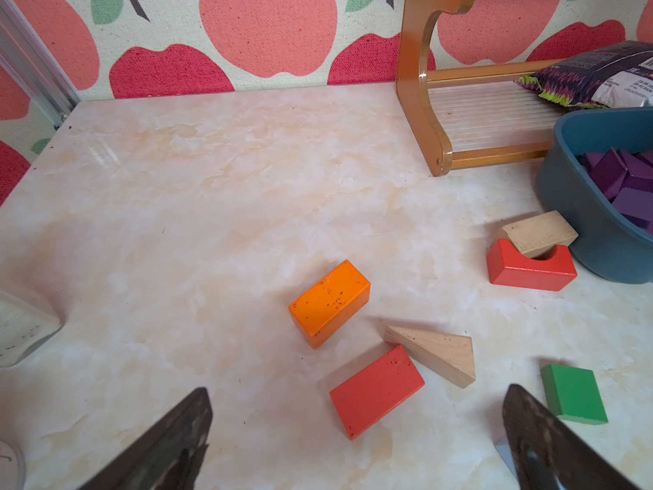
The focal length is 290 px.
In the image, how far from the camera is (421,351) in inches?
7.84

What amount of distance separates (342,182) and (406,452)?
239 millimetres

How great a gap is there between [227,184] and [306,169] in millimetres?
90

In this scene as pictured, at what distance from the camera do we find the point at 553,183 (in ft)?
0.812

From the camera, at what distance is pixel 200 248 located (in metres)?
0.291

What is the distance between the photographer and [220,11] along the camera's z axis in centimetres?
40.0

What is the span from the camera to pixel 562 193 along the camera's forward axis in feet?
0.778

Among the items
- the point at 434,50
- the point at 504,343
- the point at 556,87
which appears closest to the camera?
the point at 504,343

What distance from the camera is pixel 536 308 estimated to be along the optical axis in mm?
228

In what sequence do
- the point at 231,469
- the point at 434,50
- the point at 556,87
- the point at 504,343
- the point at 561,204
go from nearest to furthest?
1. the point at 231,469
2. the point at 504,343
3. the point at 561,204
4. the point at 556,87
5. the point at 434,50

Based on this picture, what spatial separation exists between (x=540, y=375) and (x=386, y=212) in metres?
0.182

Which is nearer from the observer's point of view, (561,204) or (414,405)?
(414,405)

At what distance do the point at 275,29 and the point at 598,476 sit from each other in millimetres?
510

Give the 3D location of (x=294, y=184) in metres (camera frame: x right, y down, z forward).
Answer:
(-0.035, -0.065, 0.329)

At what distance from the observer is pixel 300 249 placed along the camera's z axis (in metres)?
0.281

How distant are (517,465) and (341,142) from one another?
33.6cm

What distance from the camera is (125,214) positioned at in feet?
1.051

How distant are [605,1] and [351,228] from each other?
0.486m

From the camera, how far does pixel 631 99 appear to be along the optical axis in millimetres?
271

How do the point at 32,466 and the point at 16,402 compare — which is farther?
the point at 16,402

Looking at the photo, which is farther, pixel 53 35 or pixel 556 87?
pixel 53 35

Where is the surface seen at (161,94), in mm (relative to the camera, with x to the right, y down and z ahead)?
(-260, -226, 480)

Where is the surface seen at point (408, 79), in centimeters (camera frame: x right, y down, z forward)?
(10.7, -20.2, 36.0)
